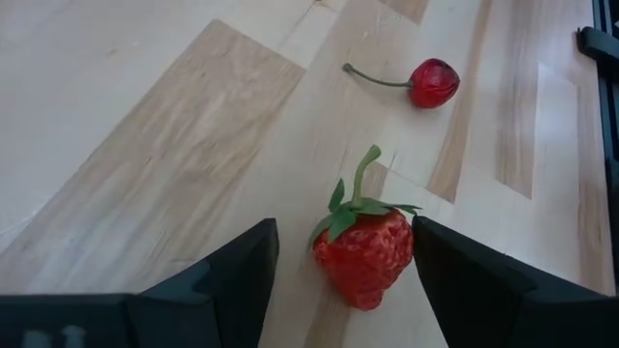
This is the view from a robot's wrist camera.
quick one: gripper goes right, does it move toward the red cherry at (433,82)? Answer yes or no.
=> Yes.
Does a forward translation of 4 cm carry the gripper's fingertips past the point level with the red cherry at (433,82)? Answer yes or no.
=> No.
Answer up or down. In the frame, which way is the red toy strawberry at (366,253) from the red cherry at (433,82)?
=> Down.
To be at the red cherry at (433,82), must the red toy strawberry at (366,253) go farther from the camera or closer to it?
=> Farther.
